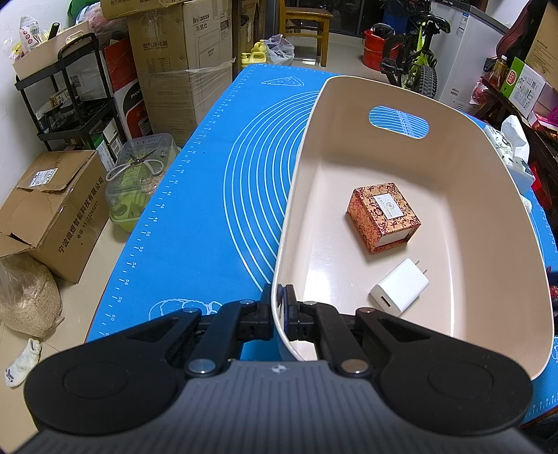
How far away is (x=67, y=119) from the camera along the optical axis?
2.152ft

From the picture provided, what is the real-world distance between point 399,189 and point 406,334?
0.29 metres

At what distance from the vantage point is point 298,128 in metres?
0.39

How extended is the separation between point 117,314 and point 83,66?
3.201 ft

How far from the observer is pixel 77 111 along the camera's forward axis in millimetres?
624

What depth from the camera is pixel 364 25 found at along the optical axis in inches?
88.25

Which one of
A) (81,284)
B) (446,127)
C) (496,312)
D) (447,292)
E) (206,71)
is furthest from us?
(206,71)

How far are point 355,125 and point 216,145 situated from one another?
0.638ft

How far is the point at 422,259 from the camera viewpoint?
10.16 inches

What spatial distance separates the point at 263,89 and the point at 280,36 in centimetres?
140.9

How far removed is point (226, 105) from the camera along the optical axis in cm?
42.4

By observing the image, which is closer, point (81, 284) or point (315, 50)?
point (81, 284)

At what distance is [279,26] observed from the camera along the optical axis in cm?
145.1

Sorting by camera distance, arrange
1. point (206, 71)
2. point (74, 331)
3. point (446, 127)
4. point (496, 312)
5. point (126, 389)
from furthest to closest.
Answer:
1. point (206, 71)
2. point (74, 331)
3. point (446, 127)
4. point (496, 312)
5. point (126, 389)

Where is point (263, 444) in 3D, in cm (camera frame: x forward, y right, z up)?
(3.6, -0.3, -4.0)

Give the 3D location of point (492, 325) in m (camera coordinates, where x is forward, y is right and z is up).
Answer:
(0.167, 0.196, -0.090)

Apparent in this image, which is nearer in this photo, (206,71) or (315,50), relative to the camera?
(206,71)

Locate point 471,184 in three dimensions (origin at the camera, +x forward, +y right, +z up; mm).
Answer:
(248, 230, 52)

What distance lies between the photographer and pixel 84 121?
2.240 ft

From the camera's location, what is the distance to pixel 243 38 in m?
1.20

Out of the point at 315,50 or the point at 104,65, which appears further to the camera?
the point at 315,50

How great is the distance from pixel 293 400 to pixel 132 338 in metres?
0.05

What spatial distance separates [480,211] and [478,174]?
4.5 centimetres
